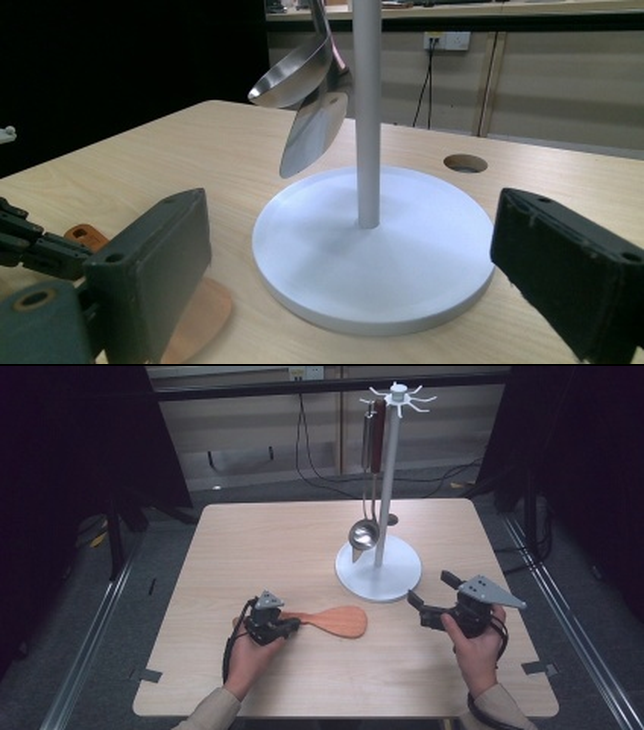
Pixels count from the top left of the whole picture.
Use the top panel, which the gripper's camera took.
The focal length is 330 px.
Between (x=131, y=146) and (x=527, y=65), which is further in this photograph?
(x=527, y=65)

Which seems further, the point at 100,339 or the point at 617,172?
the point at 617,172

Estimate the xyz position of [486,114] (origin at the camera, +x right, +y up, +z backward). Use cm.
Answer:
(68.6, 27.6, -136.3)

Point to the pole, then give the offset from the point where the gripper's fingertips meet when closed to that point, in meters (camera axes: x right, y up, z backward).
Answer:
[366, 114], offset (0.024, 0.054, -0.123)

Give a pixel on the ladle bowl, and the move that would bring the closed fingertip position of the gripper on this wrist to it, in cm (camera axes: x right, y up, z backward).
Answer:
[293,74], offset (-2.5, 6.9, -8.1)

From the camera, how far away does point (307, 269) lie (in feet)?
0.824

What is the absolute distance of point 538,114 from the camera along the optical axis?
1285 millimetres

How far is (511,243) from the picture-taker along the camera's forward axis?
89 millimetres

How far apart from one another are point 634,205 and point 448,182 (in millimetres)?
161

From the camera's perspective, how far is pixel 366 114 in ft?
0.772

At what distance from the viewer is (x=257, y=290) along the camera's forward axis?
250 millimetres

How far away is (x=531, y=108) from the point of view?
4.223 feet

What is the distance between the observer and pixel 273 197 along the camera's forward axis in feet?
1.182

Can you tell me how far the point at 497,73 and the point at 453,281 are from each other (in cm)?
129.8

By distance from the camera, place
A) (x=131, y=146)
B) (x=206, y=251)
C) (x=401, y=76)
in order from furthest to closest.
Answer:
(x=401, y=76)
(x=131, y=146)
(x=206, y=251)

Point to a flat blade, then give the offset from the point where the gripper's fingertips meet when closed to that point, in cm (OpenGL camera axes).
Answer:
(316, 132), offset (-1.3, 4.7, -16.1)

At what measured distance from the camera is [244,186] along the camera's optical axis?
0.387 metres

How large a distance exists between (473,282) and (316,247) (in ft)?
0.389

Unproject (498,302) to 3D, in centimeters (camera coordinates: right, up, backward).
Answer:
(12.1, -8.3, -22.4)

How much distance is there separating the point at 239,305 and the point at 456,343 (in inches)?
5.83
